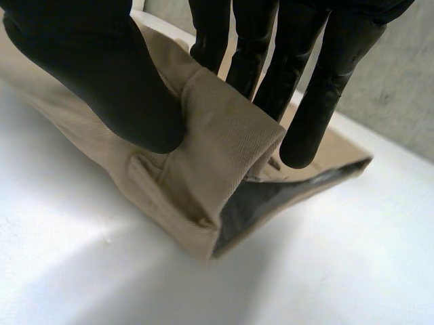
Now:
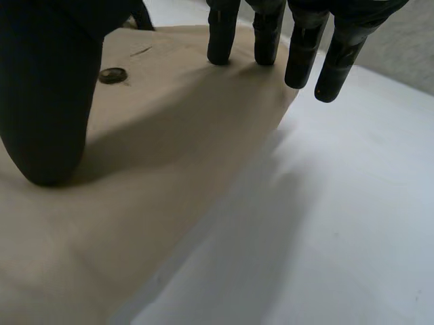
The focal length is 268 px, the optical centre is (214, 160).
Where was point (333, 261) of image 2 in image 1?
[264, 248]
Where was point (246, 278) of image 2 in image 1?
[187, 254]
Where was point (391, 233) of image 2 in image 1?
[317, 232]
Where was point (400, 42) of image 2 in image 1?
[350, 85]
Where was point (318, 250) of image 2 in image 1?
[253, 239]
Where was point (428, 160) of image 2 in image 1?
[360, 181]
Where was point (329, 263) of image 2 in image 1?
[261, 250]
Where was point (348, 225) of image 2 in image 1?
[282, 223]
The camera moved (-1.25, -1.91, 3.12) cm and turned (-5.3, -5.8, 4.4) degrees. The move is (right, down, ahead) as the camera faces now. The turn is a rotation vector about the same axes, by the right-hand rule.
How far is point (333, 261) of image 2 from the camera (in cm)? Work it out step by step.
In image 1: (264, 248)
Lens distortion: small
Corrected for the turn = (264, 248) rotated by (5.3, 5.8, -4.4) degrees = (297, 218)
Disparity in y = 218 - 261 = -43 px
Pixels from centre = 218 - 160 = 58 px
Depth = (focal length * move down - pixels from centre * move ahead) / disparity = (268 * (-1.91) - 58 * 3.12) / (-43) = (-511.88 - 180.96) / (-43) = -692.84 / (-43) = 16.1 cm
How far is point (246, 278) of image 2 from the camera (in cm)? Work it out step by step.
In image 1: (187, 254)
Lens distortion: small
Corrected for the turn = (187, 254) rotated by (5.3, 5.8, -4.4) degrees = (221, 227)
Disparity in y = 227 - 278 = -51 px
Pixels from centre = 227 - 160 = 67 px
Depth = (focal length * move down - pixels from centre * move ahead) / disparity = (268 * (-1.91) - 67 * 3.12) / (-51) = (-511.88 - 209.04) / (-51) = -720.92 / (-51) = 14.1 cm
